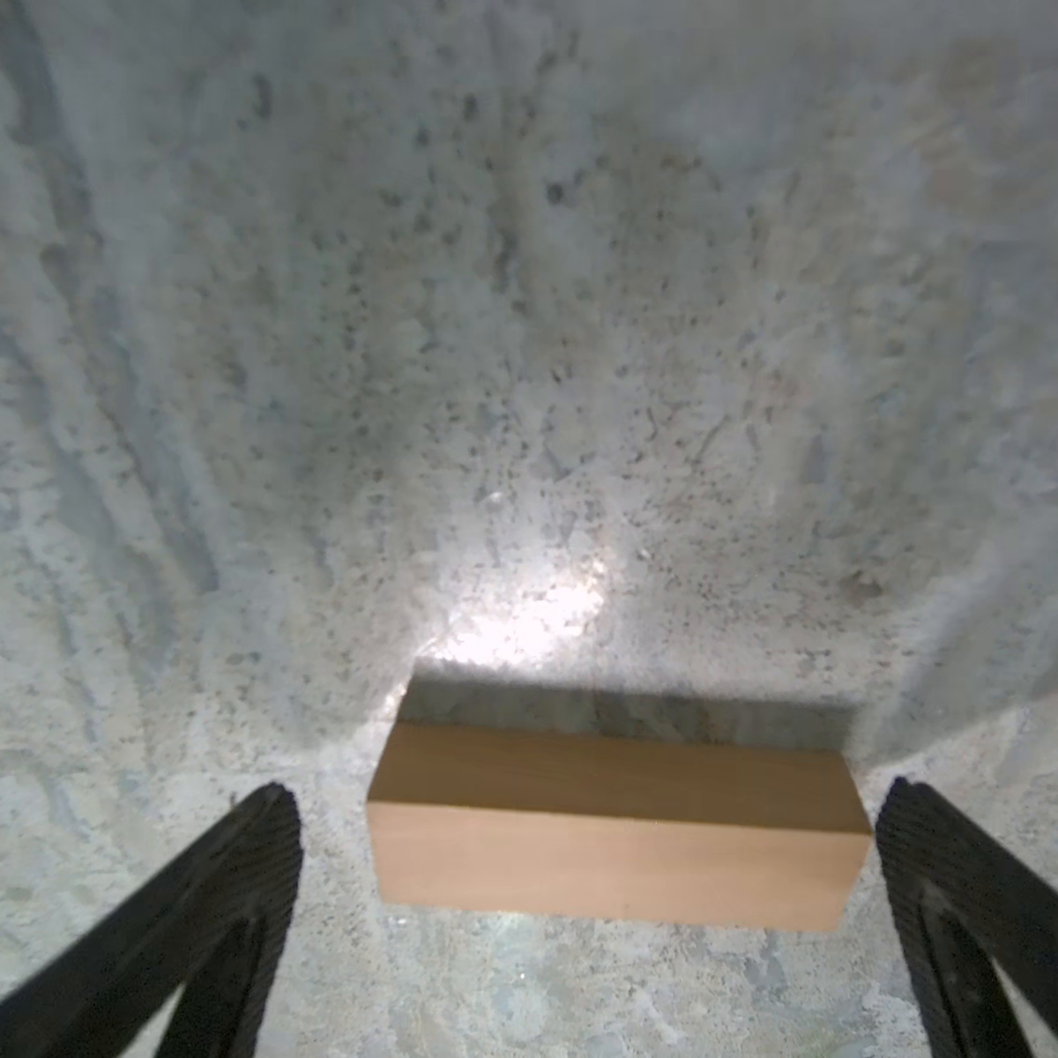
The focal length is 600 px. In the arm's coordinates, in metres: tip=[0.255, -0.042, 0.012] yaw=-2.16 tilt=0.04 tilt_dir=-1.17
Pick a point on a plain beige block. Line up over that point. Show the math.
Plain beige block: at (511, 821)
Where the gripper would land: (585, 862)
Offset right in the image ≈ -0.011 m
Offset up in the image ≈ 0.009 m
Image right, in the arm's axes = (cos(yaw), sin(yaw)) = (cos(-2.16), sin(-2.16)) = (-0.556, -0.831)
Image up, in the arm's axes = (-sin(yaw), cos(yaw)) = (0.831, -0.556)
Move = offset right * image right + offset up * image up = -0.011 * (-0.556, -0.831) + 0.009 * (0.831, -0.556) = (0.014, 0.004) m
Goal = tip + move = (0.255, -0.042) + (0.014, 0.004) = (0.269, -0.038) m
Length of the move = sqrt(0.014^2 + 0.004^2) = 0.015 m
Lined up already (within 0.02 m)? 0.015 < 0.02, so yes
